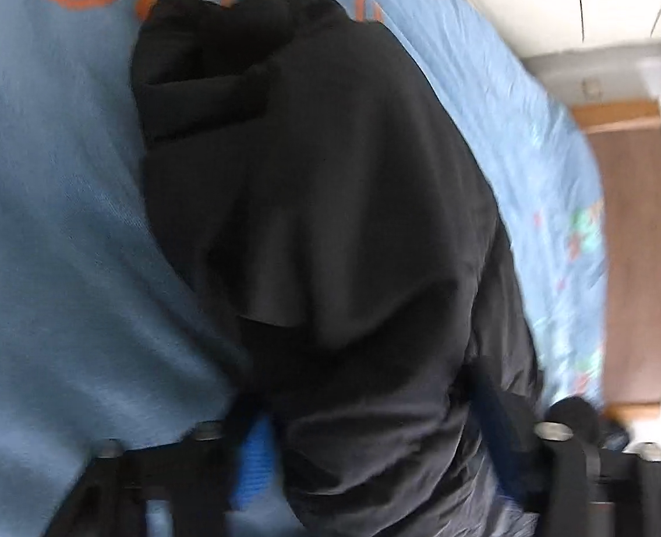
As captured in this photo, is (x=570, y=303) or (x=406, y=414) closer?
(x=406, y=414)

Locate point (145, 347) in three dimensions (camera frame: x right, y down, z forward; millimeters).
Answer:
(-50, 20, 84)

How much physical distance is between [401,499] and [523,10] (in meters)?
1.237

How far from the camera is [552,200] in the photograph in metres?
0.656

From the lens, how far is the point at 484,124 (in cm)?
29.5

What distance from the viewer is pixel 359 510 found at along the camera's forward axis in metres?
0.091

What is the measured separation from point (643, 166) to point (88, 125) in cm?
175.1

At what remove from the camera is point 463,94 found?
0.261 m

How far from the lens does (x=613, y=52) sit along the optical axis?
3.356 ft

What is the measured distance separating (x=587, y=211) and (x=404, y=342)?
127.7 centimetres

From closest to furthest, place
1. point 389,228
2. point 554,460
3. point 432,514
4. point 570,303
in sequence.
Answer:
point 554,460
point 389,228
point 432,514
point 570,303

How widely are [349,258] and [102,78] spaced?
83 mm

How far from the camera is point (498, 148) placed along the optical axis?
31.9 cm

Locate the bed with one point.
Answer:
[25, 219]

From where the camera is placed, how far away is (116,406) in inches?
2.99

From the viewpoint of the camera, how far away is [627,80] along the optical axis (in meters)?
1.022

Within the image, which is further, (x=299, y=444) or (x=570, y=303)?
(x=570, y=303)

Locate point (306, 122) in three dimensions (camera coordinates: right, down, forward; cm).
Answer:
(-0.6, -3.4, 7.9)

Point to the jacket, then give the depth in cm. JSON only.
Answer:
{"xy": [328, 219], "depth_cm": 8.2}
